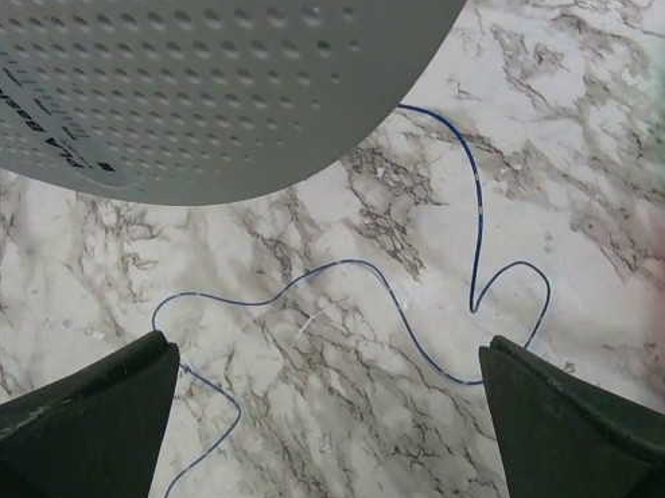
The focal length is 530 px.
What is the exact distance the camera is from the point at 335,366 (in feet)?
1.08

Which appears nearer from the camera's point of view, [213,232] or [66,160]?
[66,160]

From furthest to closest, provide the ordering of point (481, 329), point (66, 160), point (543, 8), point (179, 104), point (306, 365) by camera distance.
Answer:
point (543, 8), point (306, 365), point (481, 329), point (66, 160), point (179, 104)

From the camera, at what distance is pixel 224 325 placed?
37.0 cm

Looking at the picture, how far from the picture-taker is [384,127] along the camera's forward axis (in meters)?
0.41

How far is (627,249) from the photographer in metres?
0.31

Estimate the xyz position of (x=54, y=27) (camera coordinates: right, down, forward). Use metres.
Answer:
(-0.039, -0.031, 0.077)

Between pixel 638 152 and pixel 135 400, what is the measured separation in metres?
0.33

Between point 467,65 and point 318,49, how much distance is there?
1.241 feet

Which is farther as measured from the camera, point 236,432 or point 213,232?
point 213,232

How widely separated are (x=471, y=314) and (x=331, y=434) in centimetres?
11.1

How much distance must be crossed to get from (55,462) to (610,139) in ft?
1.18

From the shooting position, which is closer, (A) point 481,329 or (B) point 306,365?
(A) point 481,329

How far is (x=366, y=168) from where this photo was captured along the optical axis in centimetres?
39.3

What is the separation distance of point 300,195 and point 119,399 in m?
0.30

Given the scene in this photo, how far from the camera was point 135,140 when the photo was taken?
9.9 centimetres

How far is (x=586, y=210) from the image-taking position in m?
0.33

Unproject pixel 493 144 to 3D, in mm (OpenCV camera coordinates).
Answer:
(112, -72, 369)

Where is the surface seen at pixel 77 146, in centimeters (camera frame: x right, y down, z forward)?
(-5.2, -2.1, 10.9)

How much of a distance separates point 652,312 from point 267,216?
262mm

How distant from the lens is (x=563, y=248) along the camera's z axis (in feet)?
1.05

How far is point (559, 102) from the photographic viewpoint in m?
0.37

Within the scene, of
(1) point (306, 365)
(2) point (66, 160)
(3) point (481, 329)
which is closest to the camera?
(2) point (66, 160)
